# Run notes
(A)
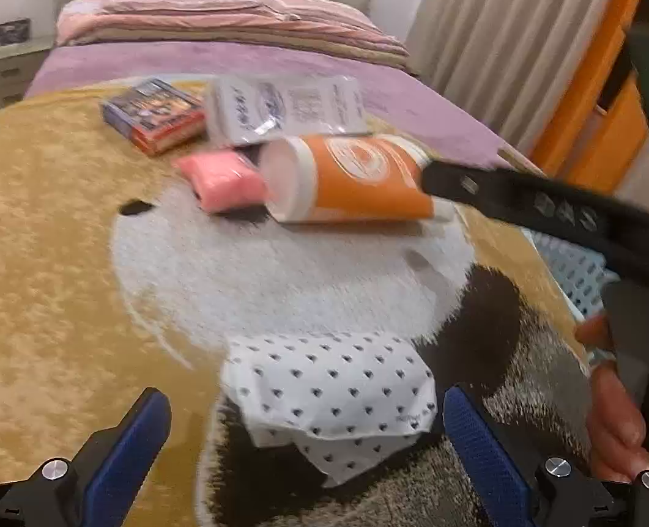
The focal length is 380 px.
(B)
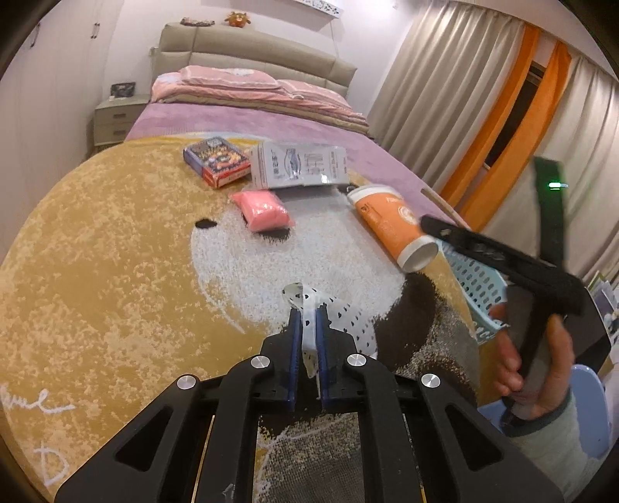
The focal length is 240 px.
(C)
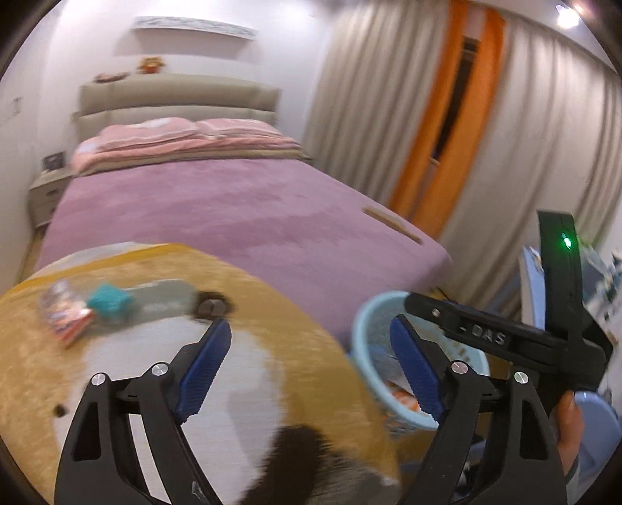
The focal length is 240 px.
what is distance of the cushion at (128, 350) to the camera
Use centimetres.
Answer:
about 18.0 cm
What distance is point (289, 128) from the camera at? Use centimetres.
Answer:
about 242.0 cm
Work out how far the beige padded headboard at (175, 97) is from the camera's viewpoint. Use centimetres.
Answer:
about 136.9 cm
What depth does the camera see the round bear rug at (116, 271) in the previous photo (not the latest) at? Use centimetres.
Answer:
about 14.5 cm
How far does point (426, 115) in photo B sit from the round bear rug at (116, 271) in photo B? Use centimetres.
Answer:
about 247.9 cm
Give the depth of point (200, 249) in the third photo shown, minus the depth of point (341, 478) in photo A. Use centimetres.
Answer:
50.0 cm
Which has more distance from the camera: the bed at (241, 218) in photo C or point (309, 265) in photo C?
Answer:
the bed at (241, 218) in photo C
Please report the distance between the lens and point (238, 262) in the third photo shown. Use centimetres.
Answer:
about 63.8 cm
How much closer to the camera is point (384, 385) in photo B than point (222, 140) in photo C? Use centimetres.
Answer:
132.5 cm
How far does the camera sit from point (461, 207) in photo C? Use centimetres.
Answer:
about 148.0 cm
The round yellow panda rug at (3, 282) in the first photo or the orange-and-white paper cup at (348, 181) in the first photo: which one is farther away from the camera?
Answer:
the orange-and-white paper cup
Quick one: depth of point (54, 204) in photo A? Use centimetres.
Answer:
about 19.2 cm
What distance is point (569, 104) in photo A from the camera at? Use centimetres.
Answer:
about 156.4 cm
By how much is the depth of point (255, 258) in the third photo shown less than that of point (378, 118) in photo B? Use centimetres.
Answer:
166.8 cm
